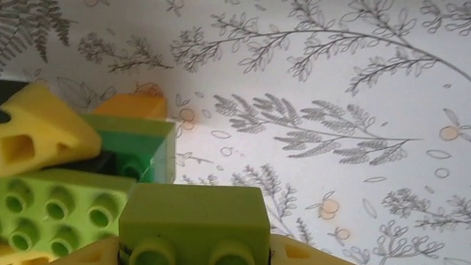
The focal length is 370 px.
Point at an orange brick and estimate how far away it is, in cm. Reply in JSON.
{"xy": [130, 107], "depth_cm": 20.4}
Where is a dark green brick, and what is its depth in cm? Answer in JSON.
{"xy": [138, 149], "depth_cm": 15.0}
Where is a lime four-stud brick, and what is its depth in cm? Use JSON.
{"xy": [194, 220], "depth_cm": 7.6}
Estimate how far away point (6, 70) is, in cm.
24.1
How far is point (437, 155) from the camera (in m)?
0.20
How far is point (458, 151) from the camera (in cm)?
19.2
